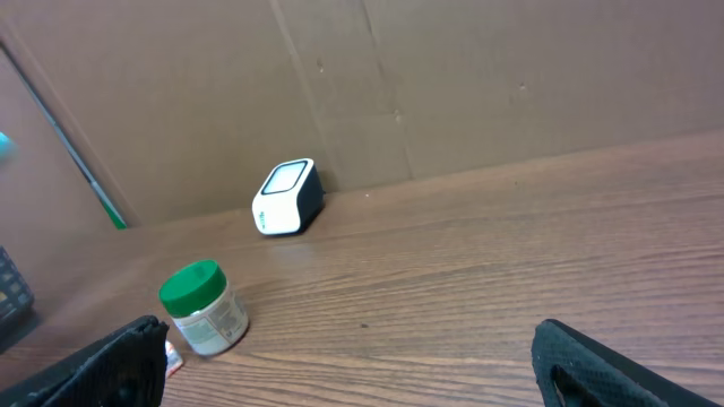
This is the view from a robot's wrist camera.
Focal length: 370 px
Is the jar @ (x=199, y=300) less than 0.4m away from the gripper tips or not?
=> yep
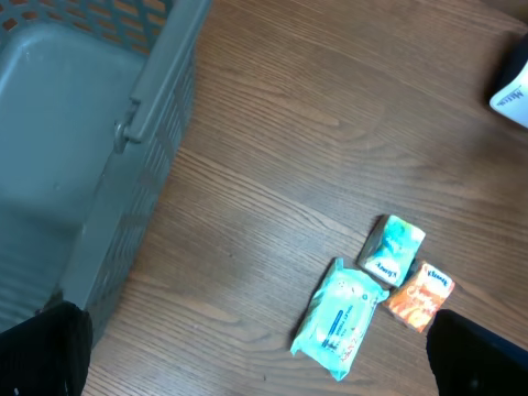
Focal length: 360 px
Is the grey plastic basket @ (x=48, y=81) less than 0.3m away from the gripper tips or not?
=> nope
